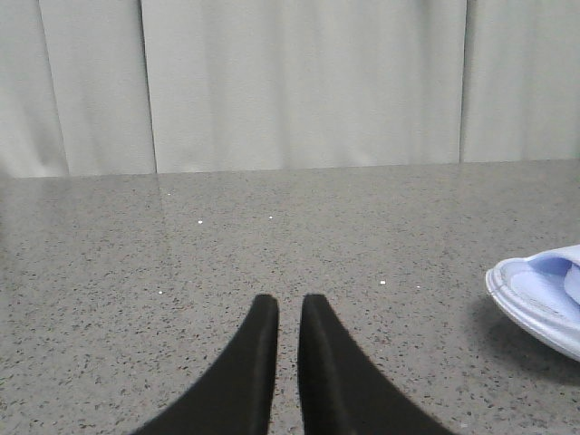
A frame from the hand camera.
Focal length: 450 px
the spot at <104, 275> depth value: 35.7cm
relative depth the spot at <430, 25> wrt the spot at <357, 275>: 25.6cm
measured depth of the spot at <249, 104>: 61.5cm
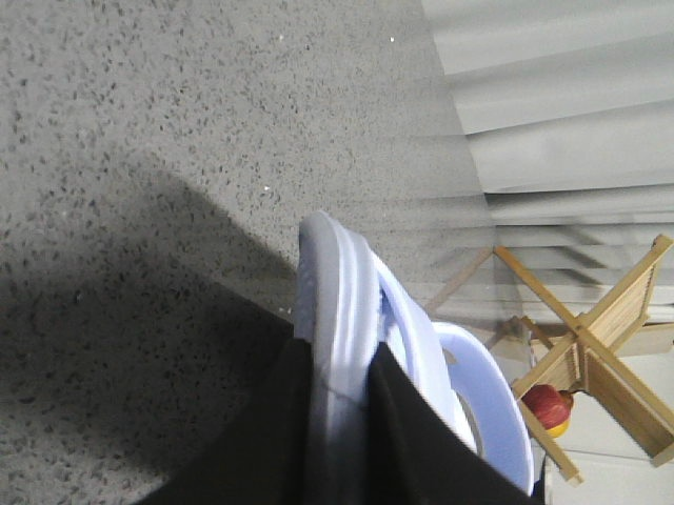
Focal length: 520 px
the spot at <83, 456> depth value: 15.6cm
relative depth the spot at <178, 197> wrt the spot at <84, 319>: 3.8cm
measured depth of the spot at <60, 143>: 15.2cm
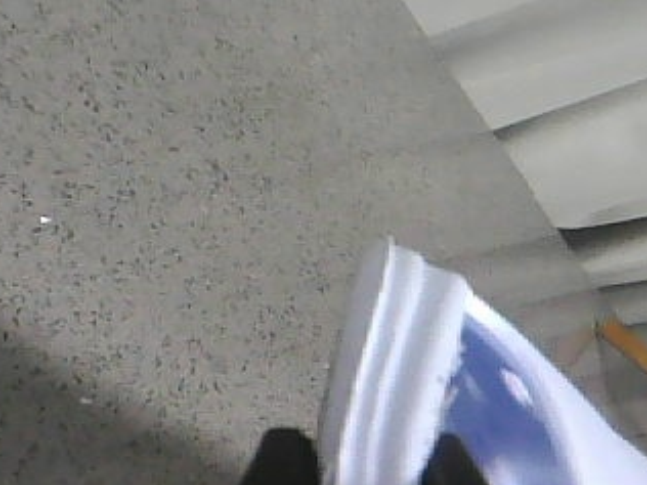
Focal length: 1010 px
the spot at <492, 99> depth value: 77.9cm
relative depth the spot at <424, 119> wrt the spot at <23, 432>: 36.9cm
measured depth of the spot at <586, 72>: 74.2cm
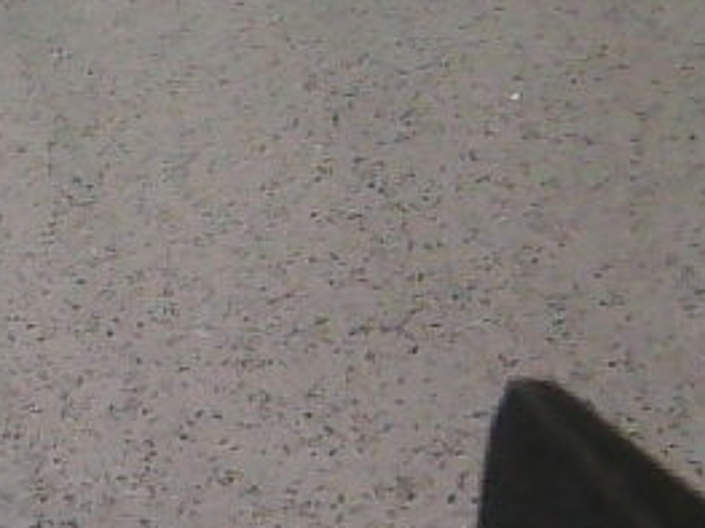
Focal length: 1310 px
the spot at <507, 30> depth value: 52.0cm
relative depth the spot at <432, 162> wrt the spot at <54, 467>: 7.5cm
measured depth of the spot at <363, 242>: 44.2cm
